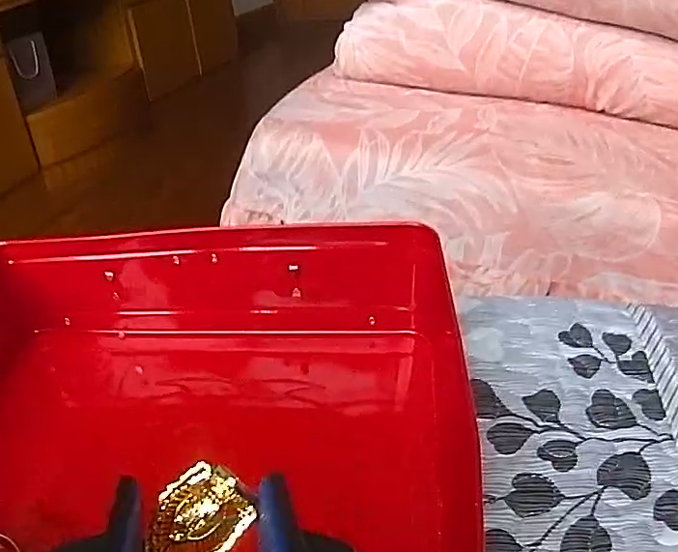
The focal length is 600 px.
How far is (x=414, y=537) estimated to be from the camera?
0.721 feet

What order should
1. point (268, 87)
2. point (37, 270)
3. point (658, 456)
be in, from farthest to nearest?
point (268, 87)
point (37, 270)
point (658, 456)

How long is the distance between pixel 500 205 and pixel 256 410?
17.50 inches

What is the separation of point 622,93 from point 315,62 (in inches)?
87.84

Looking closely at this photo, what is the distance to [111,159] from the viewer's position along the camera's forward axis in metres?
1.84

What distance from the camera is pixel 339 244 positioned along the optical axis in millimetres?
293

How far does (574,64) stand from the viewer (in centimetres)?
72.3

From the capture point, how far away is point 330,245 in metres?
0.29

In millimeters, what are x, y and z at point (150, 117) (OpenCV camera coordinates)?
(-703, -626, 2162)

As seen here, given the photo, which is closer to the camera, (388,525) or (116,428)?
(388,525)

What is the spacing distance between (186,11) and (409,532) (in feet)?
8.42

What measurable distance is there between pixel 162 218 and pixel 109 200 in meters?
0.23

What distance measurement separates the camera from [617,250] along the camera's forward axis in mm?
600

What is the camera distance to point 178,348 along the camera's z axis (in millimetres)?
317

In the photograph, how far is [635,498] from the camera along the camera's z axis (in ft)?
0.74

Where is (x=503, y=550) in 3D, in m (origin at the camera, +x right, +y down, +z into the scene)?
(0.070, 0.104, 0.212)

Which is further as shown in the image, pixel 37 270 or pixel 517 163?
pixel 517 163

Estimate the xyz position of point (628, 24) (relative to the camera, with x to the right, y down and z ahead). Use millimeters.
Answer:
(406, -338, 685)

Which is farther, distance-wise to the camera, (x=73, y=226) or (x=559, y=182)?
(x=73, y=226)

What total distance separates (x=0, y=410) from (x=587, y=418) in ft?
1.01

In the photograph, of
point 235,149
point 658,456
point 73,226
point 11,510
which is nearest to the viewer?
point 11,510

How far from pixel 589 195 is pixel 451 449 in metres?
0.48

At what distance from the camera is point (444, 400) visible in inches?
9.40
